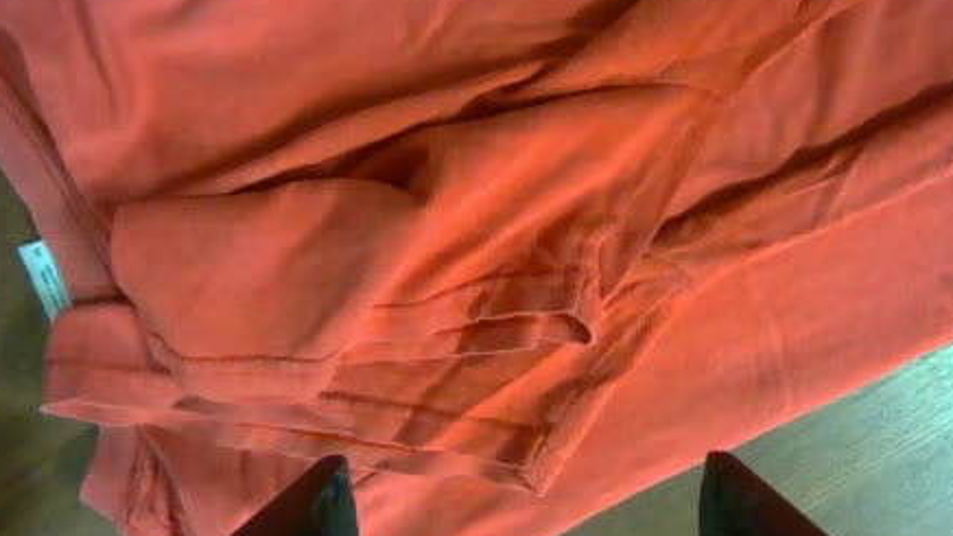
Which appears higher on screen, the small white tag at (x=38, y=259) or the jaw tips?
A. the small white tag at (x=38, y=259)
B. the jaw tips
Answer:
A
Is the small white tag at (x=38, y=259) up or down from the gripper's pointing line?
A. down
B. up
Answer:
A
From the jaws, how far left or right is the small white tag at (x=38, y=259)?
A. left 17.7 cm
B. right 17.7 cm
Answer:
A
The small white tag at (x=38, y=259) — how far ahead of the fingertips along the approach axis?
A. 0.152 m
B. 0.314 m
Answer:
A
